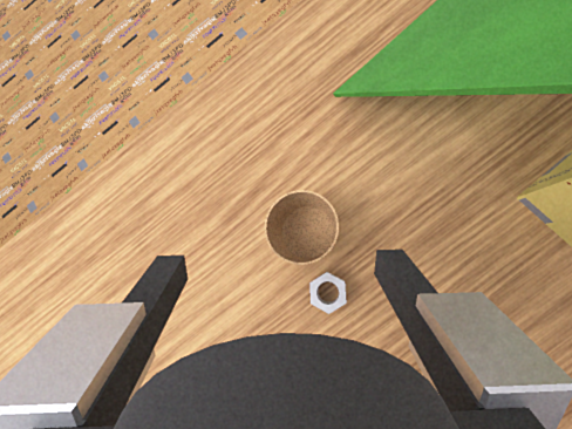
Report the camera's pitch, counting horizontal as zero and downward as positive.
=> around 76°
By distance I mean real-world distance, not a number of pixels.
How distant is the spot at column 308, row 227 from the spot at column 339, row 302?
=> around 6.0 centimetres
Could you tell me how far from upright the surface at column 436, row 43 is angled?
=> around 39°
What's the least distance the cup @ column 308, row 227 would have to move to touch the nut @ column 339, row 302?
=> around 1.1 centimetres
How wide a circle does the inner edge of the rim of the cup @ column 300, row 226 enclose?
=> around 4.7 centimetres
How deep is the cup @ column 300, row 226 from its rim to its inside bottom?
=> around 3.8 centimetres
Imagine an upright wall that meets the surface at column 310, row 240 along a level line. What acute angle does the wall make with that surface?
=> around 90°
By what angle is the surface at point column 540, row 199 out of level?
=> around 90°
